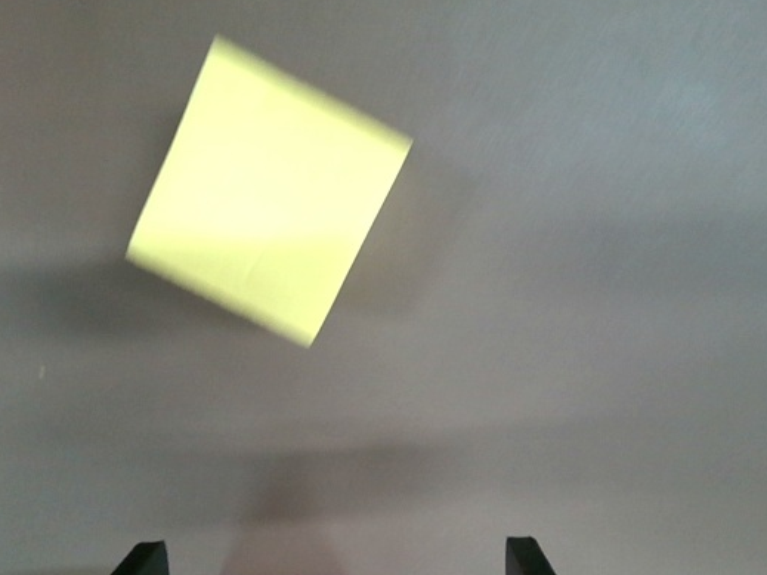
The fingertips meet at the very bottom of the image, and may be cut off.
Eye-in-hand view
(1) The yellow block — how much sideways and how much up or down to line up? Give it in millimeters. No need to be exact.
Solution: 17 mm left; 104 mm up
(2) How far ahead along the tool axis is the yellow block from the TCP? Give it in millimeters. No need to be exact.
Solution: 5 mm
